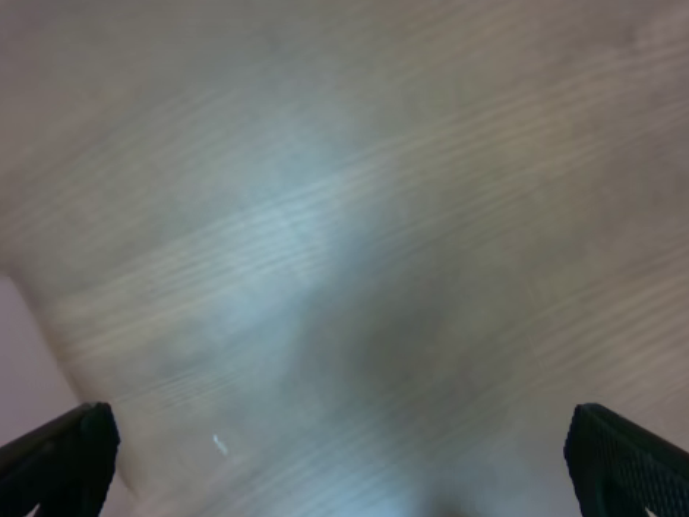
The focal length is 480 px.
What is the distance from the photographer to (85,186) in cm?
35.5

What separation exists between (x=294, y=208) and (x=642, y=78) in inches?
11.41

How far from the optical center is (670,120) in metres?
0.37

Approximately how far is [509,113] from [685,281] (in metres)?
0.19

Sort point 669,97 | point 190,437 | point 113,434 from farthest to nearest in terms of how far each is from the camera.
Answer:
point 669,97 > point 190,437 > point 113,434

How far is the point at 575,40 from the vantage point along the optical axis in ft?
1.22

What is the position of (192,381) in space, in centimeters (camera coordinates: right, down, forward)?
(-11.4, 9.2, 35.1)

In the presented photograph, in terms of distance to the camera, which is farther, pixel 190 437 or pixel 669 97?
pixel 669 97

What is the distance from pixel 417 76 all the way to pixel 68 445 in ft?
1.15

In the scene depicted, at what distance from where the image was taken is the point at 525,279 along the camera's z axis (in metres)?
0.36

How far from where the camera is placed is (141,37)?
14.22 inches

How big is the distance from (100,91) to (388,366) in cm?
30.4

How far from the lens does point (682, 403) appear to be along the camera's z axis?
36.2cm

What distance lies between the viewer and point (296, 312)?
0.36 m

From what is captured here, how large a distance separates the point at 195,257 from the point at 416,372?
187mm

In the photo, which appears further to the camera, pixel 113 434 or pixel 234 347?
pixel 234 347

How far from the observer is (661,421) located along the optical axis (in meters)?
0.36

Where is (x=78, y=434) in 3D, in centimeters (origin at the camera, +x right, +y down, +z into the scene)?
(-4.7, 3.1, 8.3)

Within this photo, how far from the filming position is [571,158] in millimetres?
368

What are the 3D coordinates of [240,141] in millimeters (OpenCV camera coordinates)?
(-79, -89, 360)

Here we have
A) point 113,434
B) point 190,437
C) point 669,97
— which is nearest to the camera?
point 113,434

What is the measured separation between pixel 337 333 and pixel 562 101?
0.817 ft
